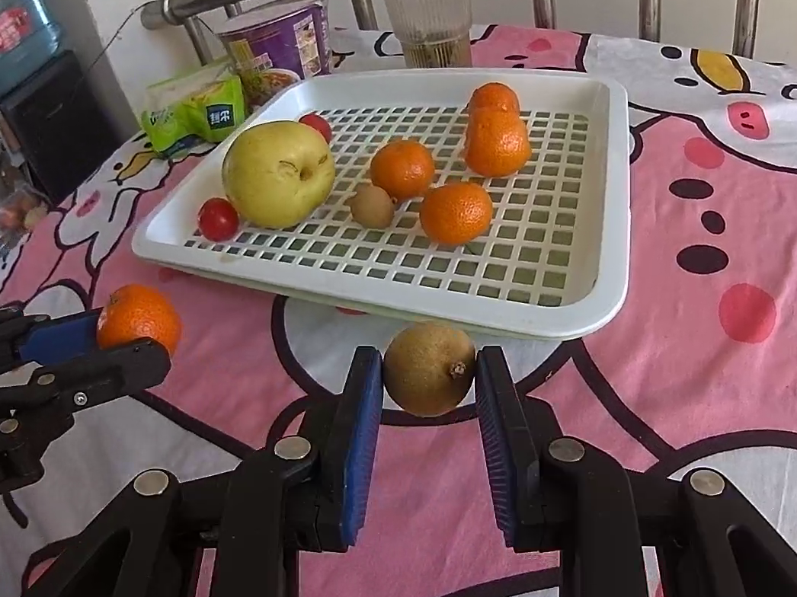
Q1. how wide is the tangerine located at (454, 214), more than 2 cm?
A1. yes

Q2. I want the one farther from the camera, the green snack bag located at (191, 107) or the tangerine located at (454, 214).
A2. the green snack bag

